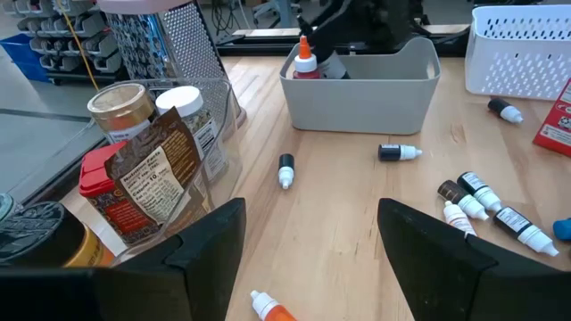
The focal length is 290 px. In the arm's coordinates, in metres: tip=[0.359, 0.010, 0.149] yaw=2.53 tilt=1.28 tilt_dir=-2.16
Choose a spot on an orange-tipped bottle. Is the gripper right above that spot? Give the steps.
Orange-tipped bottle: pixel (269, 307)
Going straight down, the gripper lands: below the image
Offset right in the image ≈ -0.035 m
Offset up in the image ≈ 0.033 m
Image right, in the arm's axes = (cos(yaw), sin(yaw)) = (cos(2.53), sin(2.53)) = (-0.819, 0.574)
Image up, in the arm's axes = (-sin(yaw), cos(yaw)) = (-0.574, -0.819)
Move = offset right * image right + offset up * image up = -0.035 * (-0.819, 0.574) + 0.033 * (-0.574, -0.819) = (0.010, -0.047) m
Goal = tip + move = (0.359, 0.010) + (0.010, -0.047) = (0.369, -0.037) m
Length of the move = sqrt(0.010^2 + (-0.047)^2) = 0.048 m
Lined up (within 0.02 m)? 0.048 >= 0.02, so no
